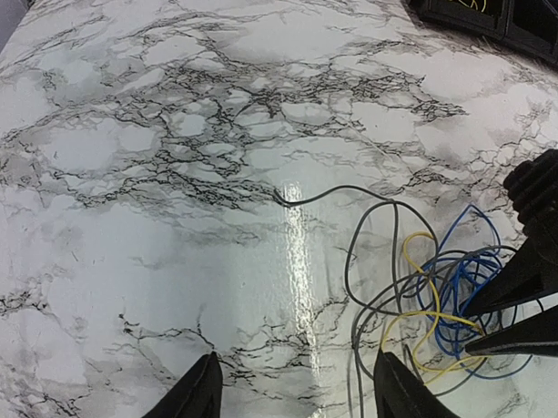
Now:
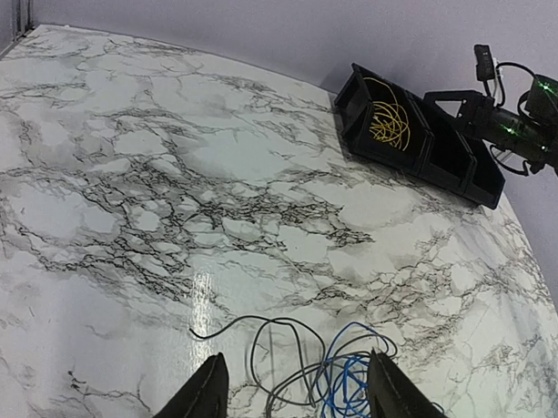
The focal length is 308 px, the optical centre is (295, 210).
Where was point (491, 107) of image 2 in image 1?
moved
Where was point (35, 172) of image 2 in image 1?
[63, 113]
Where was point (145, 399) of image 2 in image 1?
[207, 334]
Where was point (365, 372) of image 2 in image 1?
[479, 274]
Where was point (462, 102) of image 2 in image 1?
out of view
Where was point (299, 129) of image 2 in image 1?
[356, 2]
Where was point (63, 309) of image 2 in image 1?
[106, 245]
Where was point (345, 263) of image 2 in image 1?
[438, 140]
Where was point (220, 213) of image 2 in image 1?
[278, 99]
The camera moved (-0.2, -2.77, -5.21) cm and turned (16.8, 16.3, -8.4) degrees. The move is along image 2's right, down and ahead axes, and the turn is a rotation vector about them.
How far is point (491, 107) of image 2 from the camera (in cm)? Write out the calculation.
Same point in image 1: it moved, so can't triangulate
Depth ≈ 34.9 cm
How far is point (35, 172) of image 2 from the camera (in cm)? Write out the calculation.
Same point in image 1: (63, 113)
Lens distortion: too large to triangulate
Depth ≈ 22.0 cm
